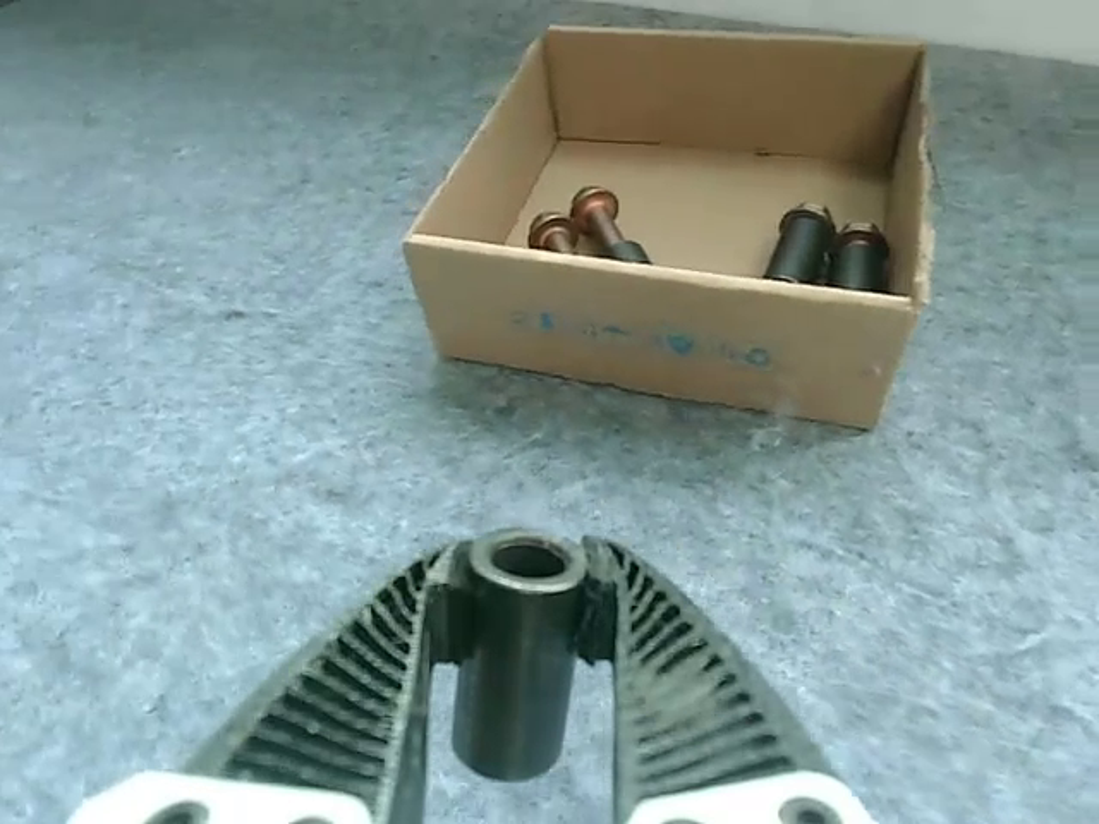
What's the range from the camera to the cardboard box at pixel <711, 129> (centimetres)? 33.8 centimetres
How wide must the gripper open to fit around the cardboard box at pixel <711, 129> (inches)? 6.4 inches
